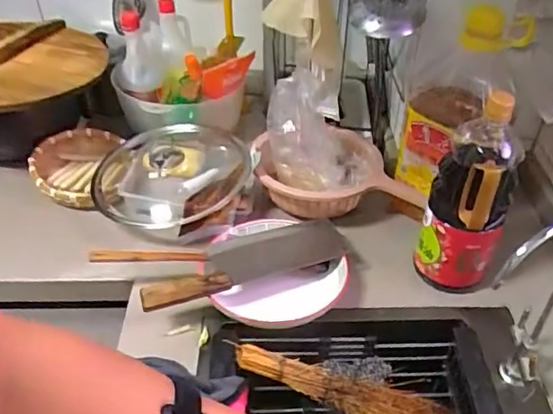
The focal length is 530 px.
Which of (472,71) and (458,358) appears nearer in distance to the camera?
(458,358)

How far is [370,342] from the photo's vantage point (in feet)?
2.411

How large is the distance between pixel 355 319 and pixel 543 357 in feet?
0.861

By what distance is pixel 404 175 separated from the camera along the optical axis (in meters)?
0.863

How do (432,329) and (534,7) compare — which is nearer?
(432,329)

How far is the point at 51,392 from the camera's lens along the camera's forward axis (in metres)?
0.341

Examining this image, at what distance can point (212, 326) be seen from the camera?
0.730m

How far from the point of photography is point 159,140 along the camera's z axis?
3.024 ft

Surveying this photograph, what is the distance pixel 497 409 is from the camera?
64.2 centimetres

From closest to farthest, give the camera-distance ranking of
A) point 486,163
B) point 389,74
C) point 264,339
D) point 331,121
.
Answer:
1. point 486,163
2. point 264,339
3. point 331,121
4. point 389,74

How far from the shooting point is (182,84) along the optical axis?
1.067m

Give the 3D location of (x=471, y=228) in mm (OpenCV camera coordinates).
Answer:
(266, 30, 698)

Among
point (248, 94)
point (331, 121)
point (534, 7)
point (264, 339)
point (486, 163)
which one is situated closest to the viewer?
point (486, 163)

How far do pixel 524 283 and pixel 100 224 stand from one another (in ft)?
2.499

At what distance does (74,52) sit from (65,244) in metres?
0.362

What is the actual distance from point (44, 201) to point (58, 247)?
107mm

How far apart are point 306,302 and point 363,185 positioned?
0.734ft

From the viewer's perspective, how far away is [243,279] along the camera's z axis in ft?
2.489

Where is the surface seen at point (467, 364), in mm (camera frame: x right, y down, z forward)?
(265, 218, 695)

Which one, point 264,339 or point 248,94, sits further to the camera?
point 248,94

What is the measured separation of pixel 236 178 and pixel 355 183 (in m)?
0.192

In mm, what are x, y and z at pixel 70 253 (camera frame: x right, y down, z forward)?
(-407, 97, 1119)

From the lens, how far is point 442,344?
2.394 ft
